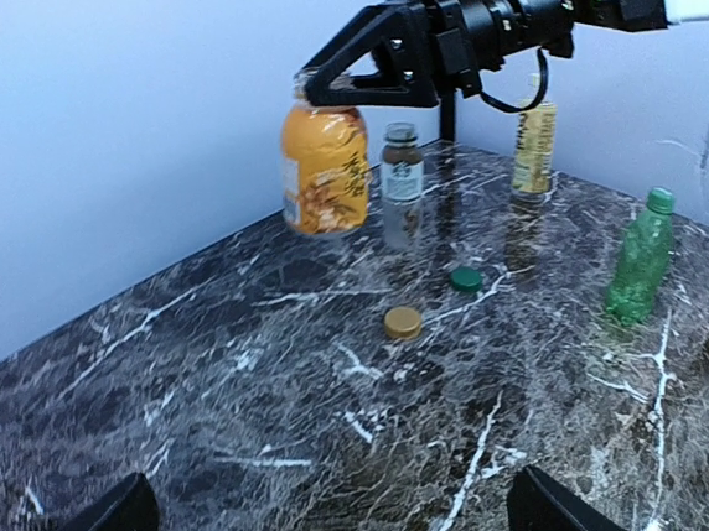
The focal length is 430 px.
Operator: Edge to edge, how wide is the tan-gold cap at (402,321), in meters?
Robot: About 0.040 meters.
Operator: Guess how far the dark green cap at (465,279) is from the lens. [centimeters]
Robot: Close to 48.9 centimeters.
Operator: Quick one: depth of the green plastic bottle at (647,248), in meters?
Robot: It's about 0.347 meters away.
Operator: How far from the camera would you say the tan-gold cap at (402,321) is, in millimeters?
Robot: It's roughly 444 millimeters from the lens.
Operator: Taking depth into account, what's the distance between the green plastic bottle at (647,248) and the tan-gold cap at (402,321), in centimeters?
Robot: About 27.7 centimeters apart.
